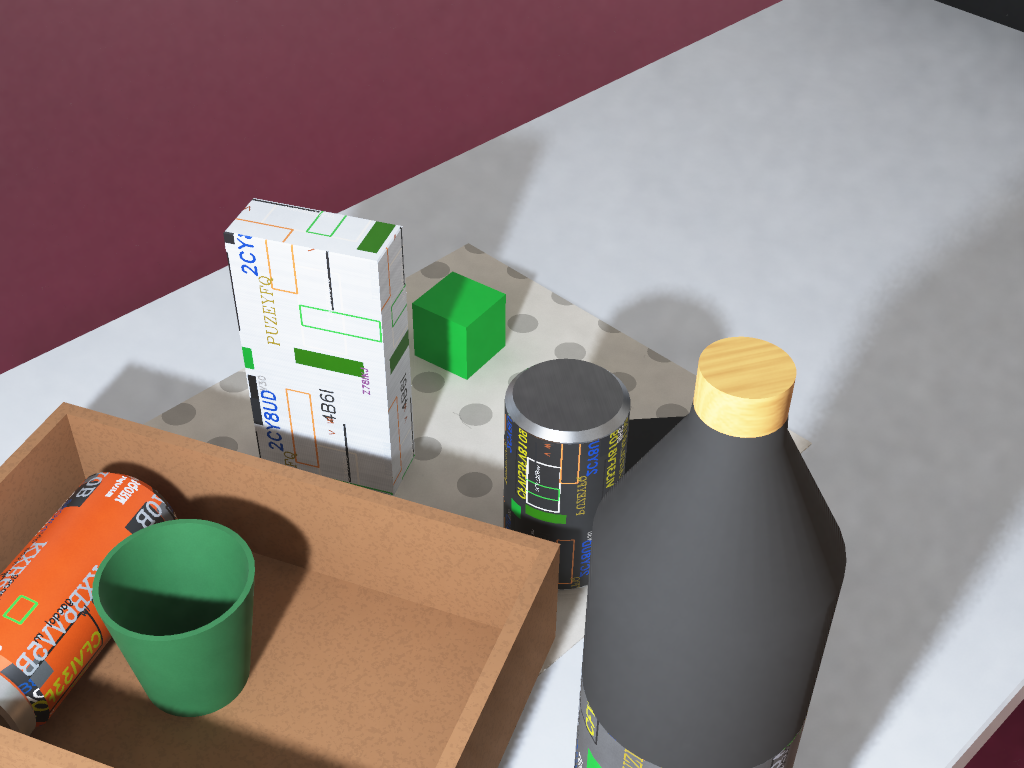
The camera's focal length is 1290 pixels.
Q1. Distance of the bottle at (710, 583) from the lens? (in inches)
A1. 16.2 inches.

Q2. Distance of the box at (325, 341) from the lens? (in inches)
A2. 28.3 inches.

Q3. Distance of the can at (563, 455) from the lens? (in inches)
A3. 25.8 inches.

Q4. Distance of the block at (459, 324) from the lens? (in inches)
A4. 33.1 inches.

